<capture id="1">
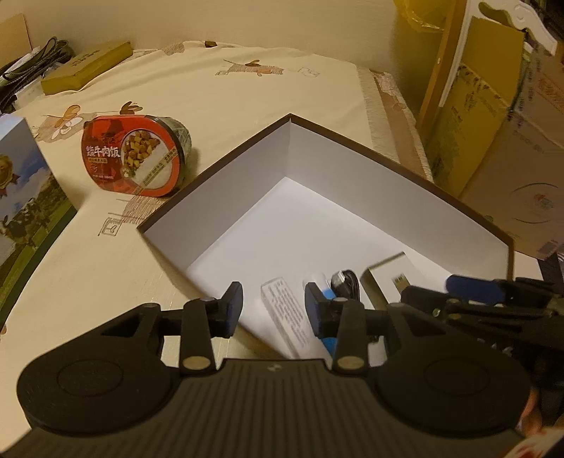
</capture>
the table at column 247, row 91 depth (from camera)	0.621 m
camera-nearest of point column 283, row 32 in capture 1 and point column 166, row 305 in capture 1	point column 166, row 305 in capture 1
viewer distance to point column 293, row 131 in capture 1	0.353 m
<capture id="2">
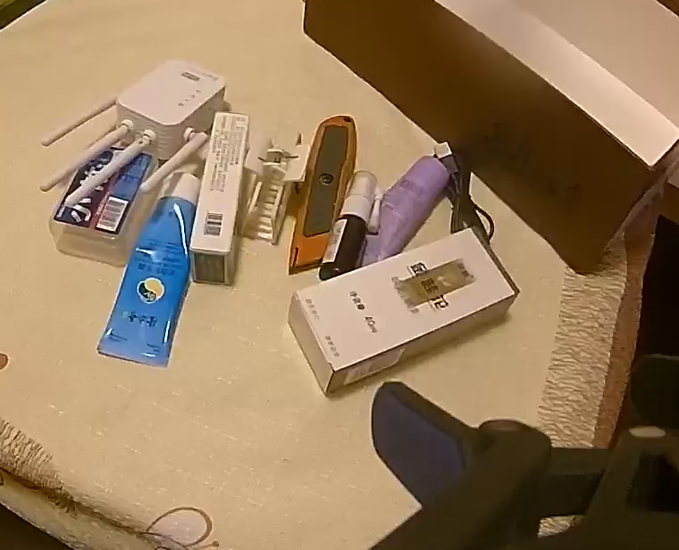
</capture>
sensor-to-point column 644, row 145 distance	0.597 m
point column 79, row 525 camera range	0.361 m
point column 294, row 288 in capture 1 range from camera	0.317 m
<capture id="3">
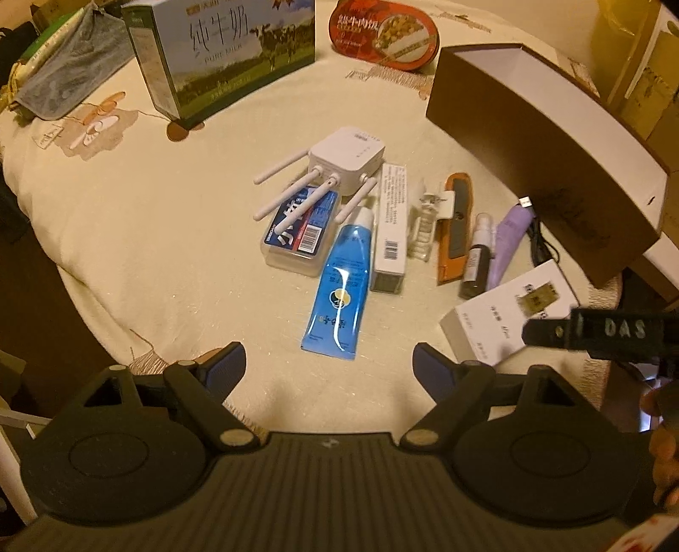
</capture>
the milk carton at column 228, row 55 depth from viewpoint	0.359 m
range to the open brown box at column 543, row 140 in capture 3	0.273 m
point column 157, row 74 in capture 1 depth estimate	0.689 m
